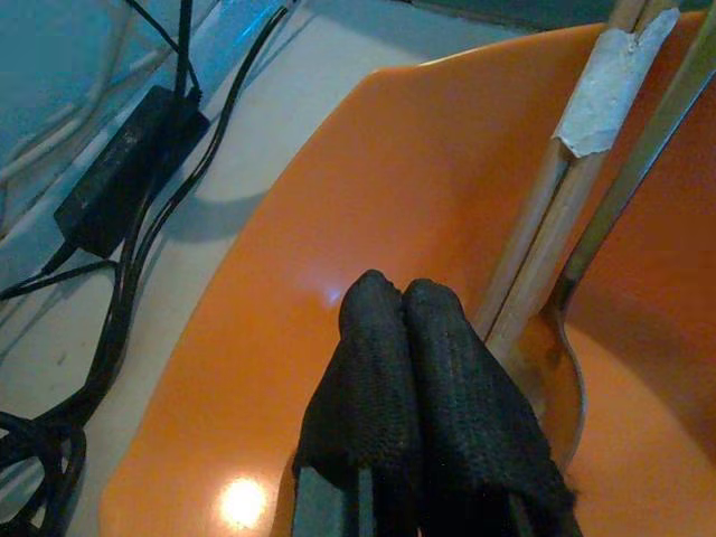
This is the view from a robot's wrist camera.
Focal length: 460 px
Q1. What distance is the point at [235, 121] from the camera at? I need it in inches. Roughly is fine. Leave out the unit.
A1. 13

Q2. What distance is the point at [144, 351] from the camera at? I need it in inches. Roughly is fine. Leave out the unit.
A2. 10

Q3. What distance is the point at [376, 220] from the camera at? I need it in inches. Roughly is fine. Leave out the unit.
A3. 6

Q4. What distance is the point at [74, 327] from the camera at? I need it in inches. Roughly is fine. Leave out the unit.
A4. 12

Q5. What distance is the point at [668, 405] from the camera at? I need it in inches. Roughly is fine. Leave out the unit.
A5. 5

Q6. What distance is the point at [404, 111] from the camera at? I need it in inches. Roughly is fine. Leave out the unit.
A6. 5

